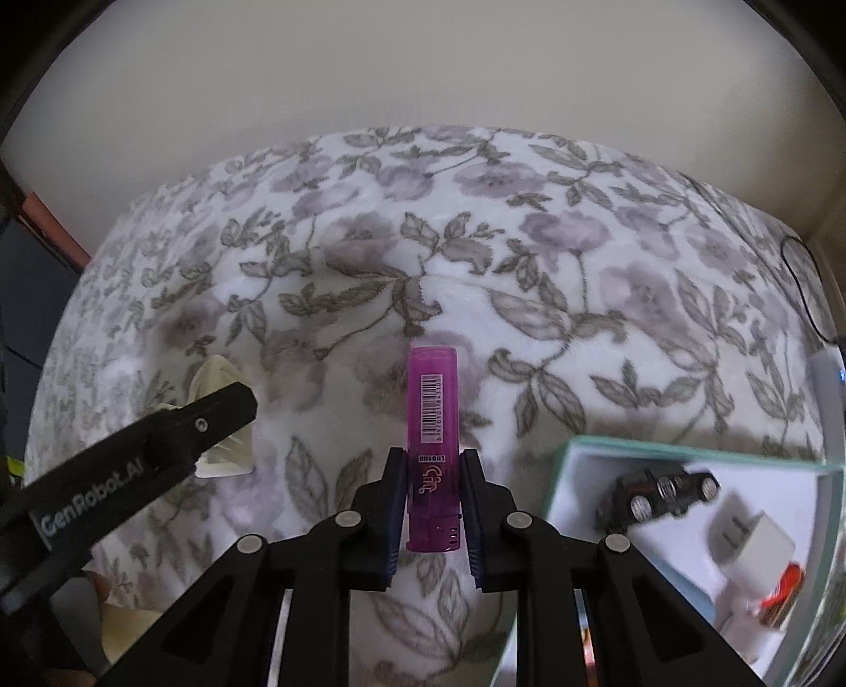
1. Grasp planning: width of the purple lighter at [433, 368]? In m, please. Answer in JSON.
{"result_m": 0.018}
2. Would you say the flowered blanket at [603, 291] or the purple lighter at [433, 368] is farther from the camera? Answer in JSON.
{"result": "flowered blanket"}
